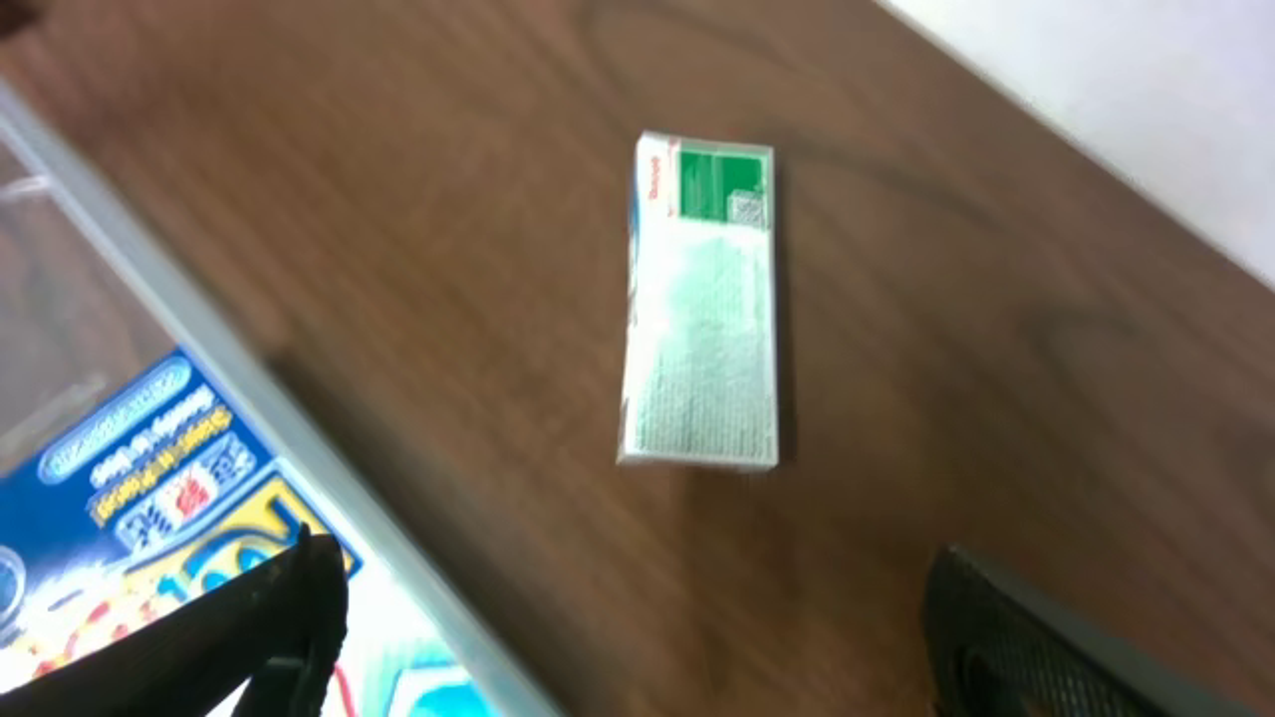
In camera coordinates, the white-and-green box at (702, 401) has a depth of 21.4 centimetres.
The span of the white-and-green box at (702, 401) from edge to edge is 5.0 centimetres.
